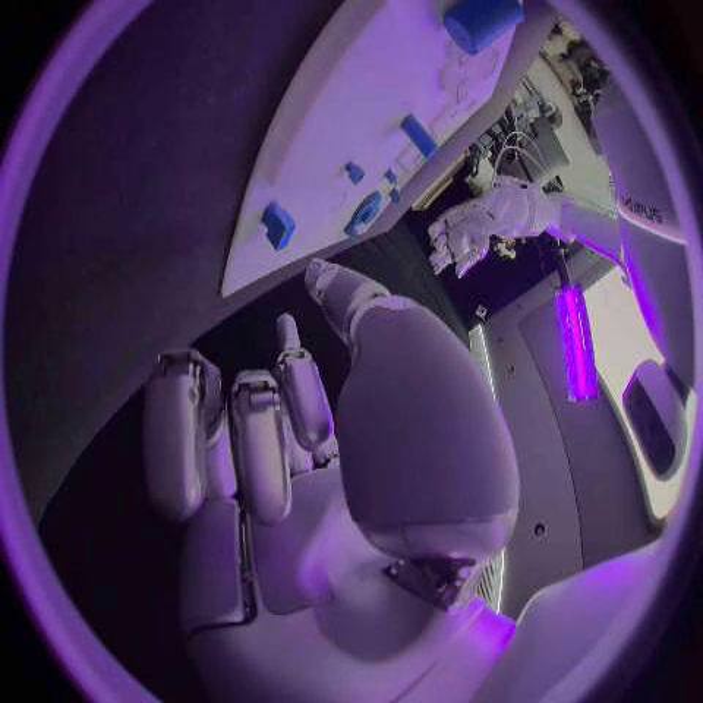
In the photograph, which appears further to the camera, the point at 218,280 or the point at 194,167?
the point at 218,280

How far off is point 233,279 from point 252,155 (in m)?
0.10

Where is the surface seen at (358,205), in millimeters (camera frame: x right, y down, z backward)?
(18, -175, -267)

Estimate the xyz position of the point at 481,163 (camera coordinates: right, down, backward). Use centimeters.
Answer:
(96.4, -107.3, -97.0)

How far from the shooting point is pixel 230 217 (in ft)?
0.37

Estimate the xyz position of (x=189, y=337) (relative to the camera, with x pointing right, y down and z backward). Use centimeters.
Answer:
(-17.8, -1.2, -18.5)

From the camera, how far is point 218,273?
0.15 m

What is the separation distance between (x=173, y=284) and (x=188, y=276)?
1.3 cm

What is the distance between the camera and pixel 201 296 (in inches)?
5.95

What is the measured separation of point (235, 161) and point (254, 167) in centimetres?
1.4

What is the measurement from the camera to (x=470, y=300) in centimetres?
294.5

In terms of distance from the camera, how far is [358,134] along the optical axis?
0.11m

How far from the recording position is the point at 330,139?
10.0 cm

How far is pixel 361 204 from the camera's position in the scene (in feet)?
0.88

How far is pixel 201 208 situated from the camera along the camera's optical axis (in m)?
0.09

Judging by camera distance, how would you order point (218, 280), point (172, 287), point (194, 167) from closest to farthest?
point (194, 167) → point (172, 287) → point (218, 280)

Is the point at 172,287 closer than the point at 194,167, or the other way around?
the point at 194,167

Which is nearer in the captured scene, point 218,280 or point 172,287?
point 172,287

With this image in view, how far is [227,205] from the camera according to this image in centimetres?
10.1

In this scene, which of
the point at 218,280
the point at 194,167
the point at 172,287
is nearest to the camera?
the point at 194,167

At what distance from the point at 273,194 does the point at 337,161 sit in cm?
5.5

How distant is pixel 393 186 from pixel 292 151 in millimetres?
285

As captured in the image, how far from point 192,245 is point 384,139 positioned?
0.18m
